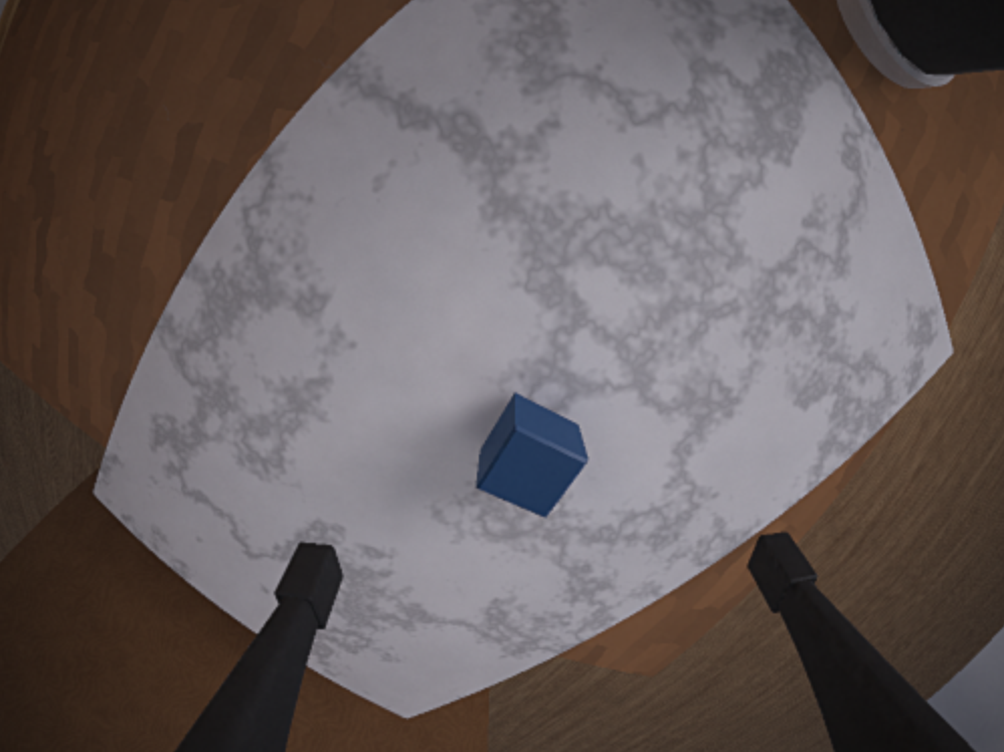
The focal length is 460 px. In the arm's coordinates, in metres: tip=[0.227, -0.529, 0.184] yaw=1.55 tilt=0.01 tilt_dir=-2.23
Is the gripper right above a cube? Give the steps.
Cube: at (530, 457)
Spot straight below the gripper: (530, 357)
Offset right in the picture ~ -0.001 m
Offset up in the picture ~ -0.032 m
Picture right, in the arm's axes = (cos(yaw), sin(yaw)) = (cos(1.55), sin(1.55)) = (0.021, 1.000)
Picture up, in the arm's axes = (-sin(yaw), cos(yaw)) = (-1.000, 0.021)
Move = offset right * picture right + offset up * picture up = -0.001 * (0.021, 1.000) + (-0.032) * (-1.000, 0.021) = (0.032, -0.002) m
Goal = tip + move = (0.227, -0.529) + (0.032, -0.002) = (0.259, -0.531) m
Distance to move = sqrt(0.032**2 + (-0.002)**2) = 0.032 m
Lined up (within 0.02 m)? 0.032 >= 0.02, so no
